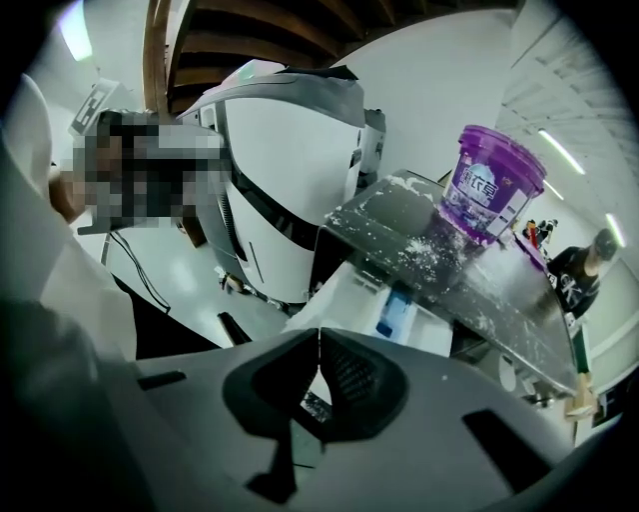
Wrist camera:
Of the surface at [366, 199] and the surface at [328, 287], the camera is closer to the surface at [328, 287].
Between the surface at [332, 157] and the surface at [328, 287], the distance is 319 mm.
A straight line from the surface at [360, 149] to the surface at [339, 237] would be 477 mm long.
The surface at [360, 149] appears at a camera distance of 457 mm.
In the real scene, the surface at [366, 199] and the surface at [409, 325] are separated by 181 mm, point to point.
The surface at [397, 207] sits 217 mm from the camera.
